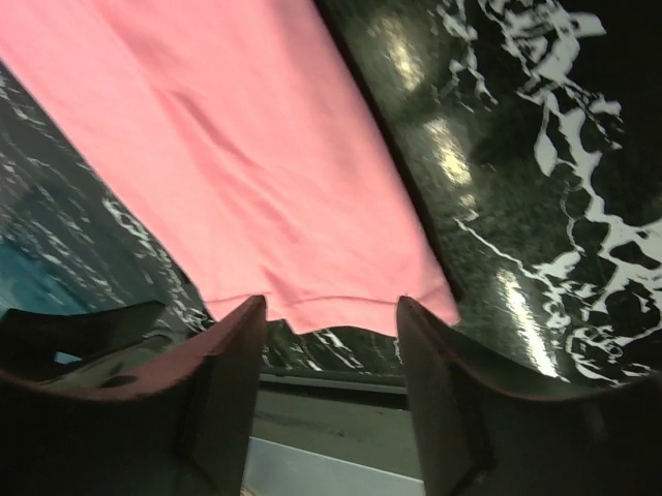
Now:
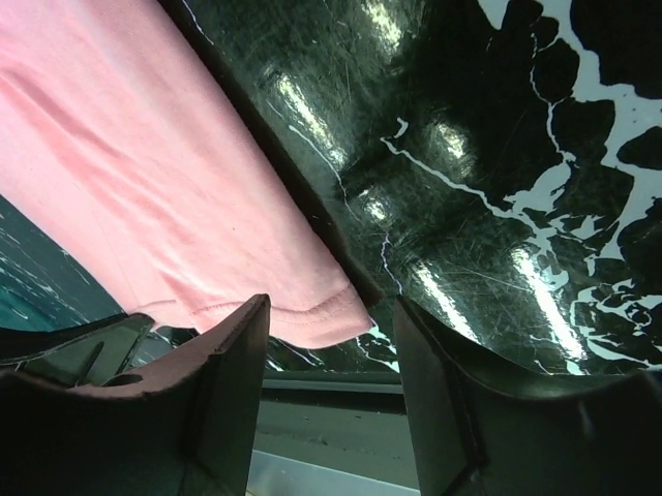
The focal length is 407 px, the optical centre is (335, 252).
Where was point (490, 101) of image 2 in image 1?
[533, 208]
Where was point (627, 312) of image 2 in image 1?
[606, 345]
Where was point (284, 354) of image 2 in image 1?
[326, 356]
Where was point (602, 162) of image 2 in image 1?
[599, 252]
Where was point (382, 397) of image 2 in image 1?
[404, 397]
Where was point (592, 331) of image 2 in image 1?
[581, 356]
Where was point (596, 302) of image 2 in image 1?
[586, 336]
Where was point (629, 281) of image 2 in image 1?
[609, 325]
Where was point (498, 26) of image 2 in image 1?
[544, 170]
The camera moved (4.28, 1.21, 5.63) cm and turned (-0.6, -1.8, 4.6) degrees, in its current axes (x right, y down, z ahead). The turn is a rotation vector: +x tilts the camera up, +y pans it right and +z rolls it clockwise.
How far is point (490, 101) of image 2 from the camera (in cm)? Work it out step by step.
Match in image 1: (533, 208)
Lens distortion: small
Without the rotation = (533, 208) rotated by (0.6, 1.8, -4.6) degrees = (545, 186)
Parallax in y = 186 − 101 = 85 px
Pixels from centre = 186 − 252 = -66 px
Depth = (focal length × move down − pixels from centre × move ahead) / parallax = (407 × 1.21 − (-66) × 5.63) / 85 = (492.47 − (-371.58)) / 85 = 864.05 / 85 = 10.2 cm
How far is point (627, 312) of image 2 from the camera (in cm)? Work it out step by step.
Match in image 1: (606, 345)
Lens distortion: small
Without the rotation = (606, 345) rotated by (0.6, 1.8, -4.6) degrees = (631, 320)
Parallax in y = 320 − 312 = 8 px, too small to triangulate
Depth by eye ≈ 12.8 cm
